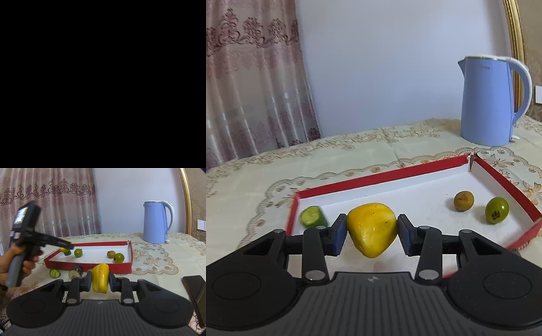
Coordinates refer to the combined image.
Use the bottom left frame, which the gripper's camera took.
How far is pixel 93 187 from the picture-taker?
1308mm

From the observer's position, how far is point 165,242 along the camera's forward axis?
43.8 cm

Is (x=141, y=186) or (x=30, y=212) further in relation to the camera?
(x=141, y=186)

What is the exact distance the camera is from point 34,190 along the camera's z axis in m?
0.754

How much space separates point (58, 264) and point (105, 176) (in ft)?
4.658

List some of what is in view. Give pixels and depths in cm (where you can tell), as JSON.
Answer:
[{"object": "patterned curtain", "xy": [45, 206], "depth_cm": 92.4}, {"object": "shallow red tray", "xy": [90, 265], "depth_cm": 26.8}, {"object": "table", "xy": [160, 271], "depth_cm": 23.5}, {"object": "dark phone", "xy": [195, 288]}, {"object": "brown fruit", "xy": [111, 254], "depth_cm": 34.5}, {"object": "green tomato", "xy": [119, 258], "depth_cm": 29.6}]

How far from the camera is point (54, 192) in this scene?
3.088ft

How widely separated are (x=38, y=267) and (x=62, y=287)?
0.354 m

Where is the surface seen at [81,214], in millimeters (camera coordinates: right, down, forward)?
(-265, -520, 1314)

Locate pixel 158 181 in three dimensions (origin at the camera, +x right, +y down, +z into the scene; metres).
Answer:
(0.639, -0.741, 0.699)

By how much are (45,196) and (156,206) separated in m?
1.133

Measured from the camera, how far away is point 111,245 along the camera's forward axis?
17.01 inches

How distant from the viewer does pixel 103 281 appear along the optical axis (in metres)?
0.116

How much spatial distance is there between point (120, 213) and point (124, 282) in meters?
1.283

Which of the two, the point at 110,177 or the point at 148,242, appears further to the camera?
the point at 110,177

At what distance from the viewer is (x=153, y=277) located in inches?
8.56

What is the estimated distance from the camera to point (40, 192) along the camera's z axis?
855 mm

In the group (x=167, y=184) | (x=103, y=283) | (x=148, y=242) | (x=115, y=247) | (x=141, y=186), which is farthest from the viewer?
(x=141, y=186)
